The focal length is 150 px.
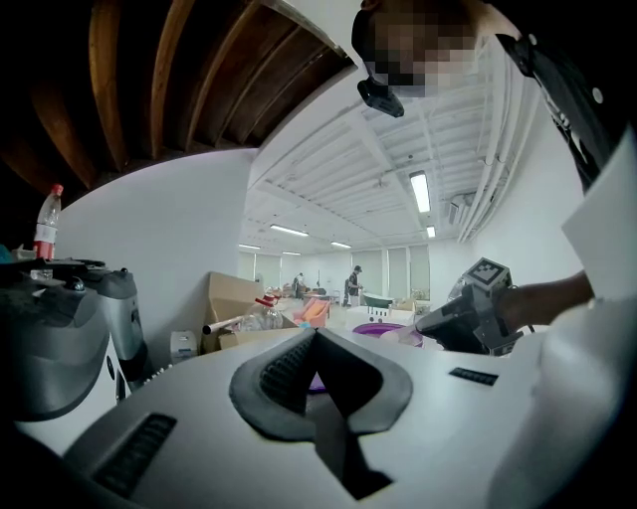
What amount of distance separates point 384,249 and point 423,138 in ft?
13.878

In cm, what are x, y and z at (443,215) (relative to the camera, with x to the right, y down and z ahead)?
(307.4, -96.2, 292.3)

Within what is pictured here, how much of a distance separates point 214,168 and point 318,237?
382.1cm

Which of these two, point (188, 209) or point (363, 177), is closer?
point (188, 209)

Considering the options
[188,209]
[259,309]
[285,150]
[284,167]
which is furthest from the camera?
[284,167]

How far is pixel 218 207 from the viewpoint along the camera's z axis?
120.6cm

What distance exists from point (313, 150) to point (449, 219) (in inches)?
135.26

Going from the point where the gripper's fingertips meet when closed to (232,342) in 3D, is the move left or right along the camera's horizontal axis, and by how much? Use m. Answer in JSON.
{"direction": "left", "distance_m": 0.380}

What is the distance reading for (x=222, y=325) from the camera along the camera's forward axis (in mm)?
601

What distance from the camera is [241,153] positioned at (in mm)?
1353

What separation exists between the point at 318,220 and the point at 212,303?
10.953 feet

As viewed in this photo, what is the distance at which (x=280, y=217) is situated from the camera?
12.010 ft

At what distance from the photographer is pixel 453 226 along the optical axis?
3.324 meters

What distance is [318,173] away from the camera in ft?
6.860

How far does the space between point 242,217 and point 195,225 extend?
466 millimetres

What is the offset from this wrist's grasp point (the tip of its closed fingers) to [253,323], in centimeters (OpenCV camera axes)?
(-36.7, 34.4, 68.1)

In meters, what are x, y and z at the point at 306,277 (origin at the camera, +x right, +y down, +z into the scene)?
(-0.375, 0.908, 5.905)

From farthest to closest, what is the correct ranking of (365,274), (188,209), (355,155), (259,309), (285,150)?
1. (365,274)
2. (355,155)
3. (285,150)
4. (188,209)
5. (259,309)

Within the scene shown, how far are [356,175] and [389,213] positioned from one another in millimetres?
1607

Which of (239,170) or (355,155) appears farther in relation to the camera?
(355,155)

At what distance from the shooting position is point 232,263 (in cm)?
131.3

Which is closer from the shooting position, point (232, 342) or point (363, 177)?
point (232, 342)

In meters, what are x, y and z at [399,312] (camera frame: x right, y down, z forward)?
(1.966, 1.351, 3.130)

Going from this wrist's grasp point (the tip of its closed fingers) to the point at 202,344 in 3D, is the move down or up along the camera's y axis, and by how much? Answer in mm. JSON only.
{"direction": "down", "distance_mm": 580}

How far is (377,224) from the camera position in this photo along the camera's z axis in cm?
399.9

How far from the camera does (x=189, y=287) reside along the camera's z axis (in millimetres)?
993

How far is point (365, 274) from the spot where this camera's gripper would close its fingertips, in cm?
567.3
